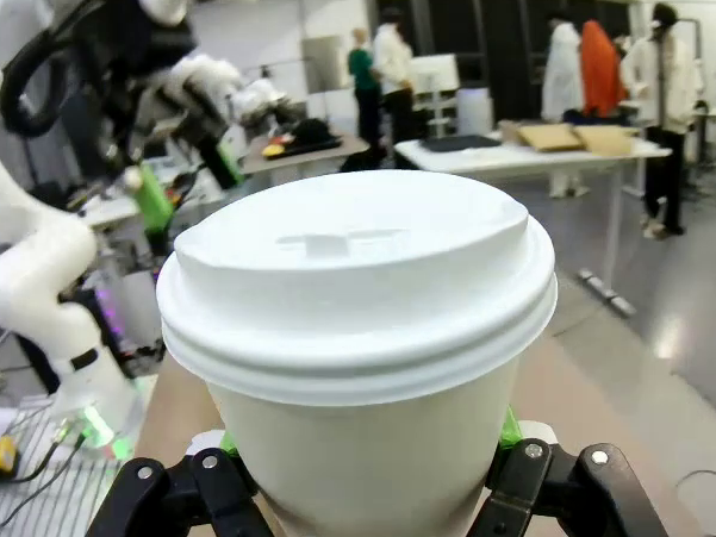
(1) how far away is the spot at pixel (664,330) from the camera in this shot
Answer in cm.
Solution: about 184.9 centimeters
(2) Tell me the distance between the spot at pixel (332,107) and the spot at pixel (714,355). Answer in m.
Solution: about 5.404 meters
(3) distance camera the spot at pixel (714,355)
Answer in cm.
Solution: about 158.5 centimeters
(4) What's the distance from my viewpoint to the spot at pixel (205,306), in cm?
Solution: about 7.3 centimeters
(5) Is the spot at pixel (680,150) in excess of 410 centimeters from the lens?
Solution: no
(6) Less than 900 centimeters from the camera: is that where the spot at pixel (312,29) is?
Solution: yes
